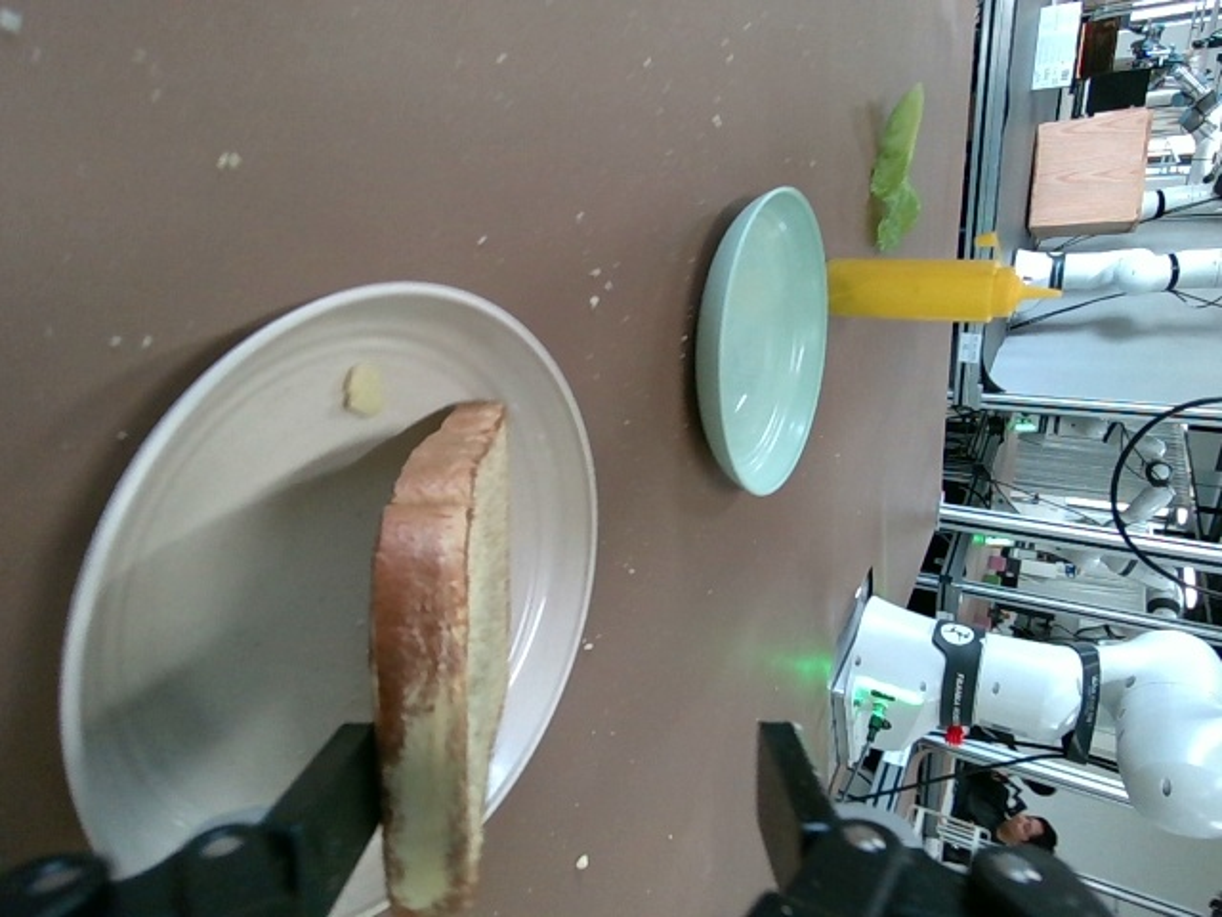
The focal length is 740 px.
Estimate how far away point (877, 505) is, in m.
0.969
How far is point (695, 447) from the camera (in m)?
0.461
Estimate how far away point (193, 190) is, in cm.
18.6
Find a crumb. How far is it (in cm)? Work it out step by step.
Position in the image: (359, 392)
Endpoints: (362, 363), (362, 417)
Apparent span = 417 - 363 = 54 px
Actual span: about 1.7 cm
Distance from the camera = focal length * actual span / apparent span = 740 * 1.7 / 54 = 23.3 cm
